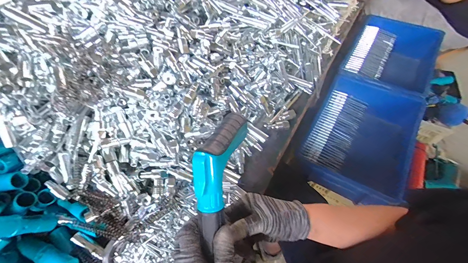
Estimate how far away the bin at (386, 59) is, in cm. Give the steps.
Endpoints: (352, 41), (434, 65)
Real span: about 34.1 cm
Apparent span = sqrt((434 - 352)^2 + (65 - 41)^2) = 85 px
Focal length: about 220 px
Distance = focal length * real span / apparent span = 220 * 34.1 / 85 = 88.3 cm
